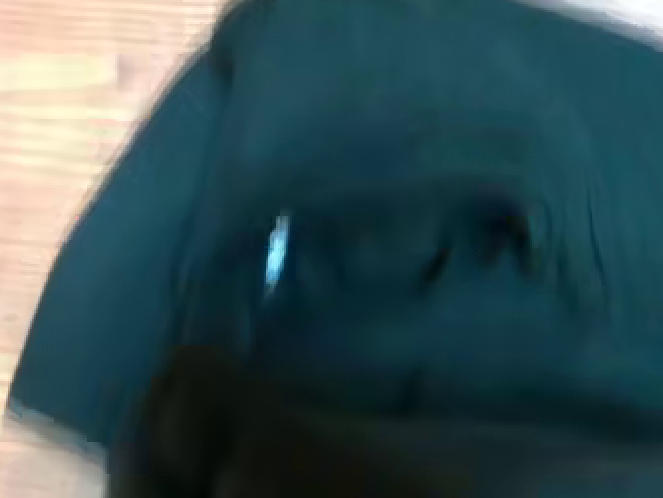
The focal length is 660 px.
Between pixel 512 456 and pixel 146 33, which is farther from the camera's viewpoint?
pixel 146 33

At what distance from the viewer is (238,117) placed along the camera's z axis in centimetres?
24.8

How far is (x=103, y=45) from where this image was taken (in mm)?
262

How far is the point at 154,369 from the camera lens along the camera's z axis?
244 mm

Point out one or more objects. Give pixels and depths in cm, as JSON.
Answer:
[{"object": "small pale tag", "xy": [277, 251], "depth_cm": 24.6}, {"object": "garment", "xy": [543, 289], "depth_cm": 24.7}]

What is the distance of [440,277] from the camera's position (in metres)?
0.249

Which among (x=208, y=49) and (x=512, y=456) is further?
(x=208, y=49)

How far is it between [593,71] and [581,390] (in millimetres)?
119

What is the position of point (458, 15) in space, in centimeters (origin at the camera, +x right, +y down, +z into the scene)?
(4.8, -8.8, 25.8)

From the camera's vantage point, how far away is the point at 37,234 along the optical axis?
0.255 meters

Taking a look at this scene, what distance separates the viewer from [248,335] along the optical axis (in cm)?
24.8

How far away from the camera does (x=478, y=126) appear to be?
0.820 feet

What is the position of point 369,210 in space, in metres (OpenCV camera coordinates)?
(0.014, -0.014, 0.245)

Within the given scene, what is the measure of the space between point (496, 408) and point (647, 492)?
0.057 m

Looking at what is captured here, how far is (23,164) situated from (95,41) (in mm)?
57

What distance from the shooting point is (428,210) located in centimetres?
24.6

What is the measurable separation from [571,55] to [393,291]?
11.2 cm
